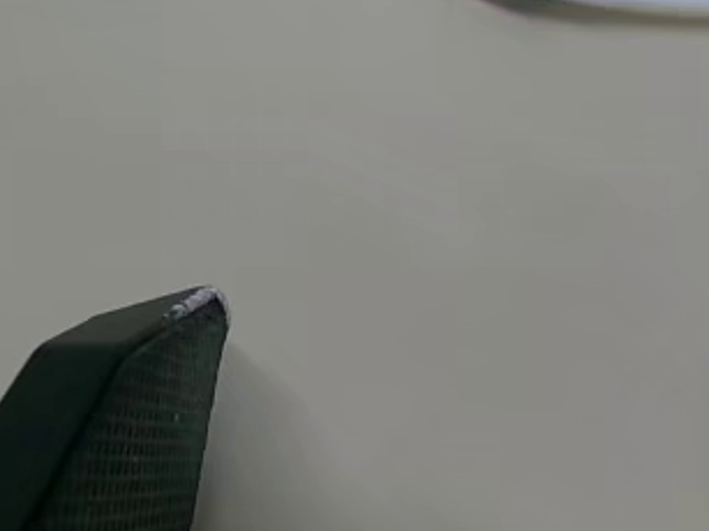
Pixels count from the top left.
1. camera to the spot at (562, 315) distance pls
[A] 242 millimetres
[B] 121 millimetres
B
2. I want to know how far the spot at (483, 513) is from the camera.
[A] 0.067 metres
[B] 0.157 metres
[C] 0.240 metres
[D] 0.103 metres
D
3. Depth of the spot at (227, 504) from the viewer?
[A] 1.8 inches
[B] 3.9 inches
B
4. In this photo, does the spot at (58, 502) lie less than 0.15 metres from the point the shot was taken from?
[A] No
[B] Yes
B
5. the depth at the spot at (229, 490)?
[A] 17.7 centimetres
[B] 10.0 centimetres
B
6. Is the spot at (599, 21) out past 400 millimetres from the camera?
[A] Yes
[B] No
B
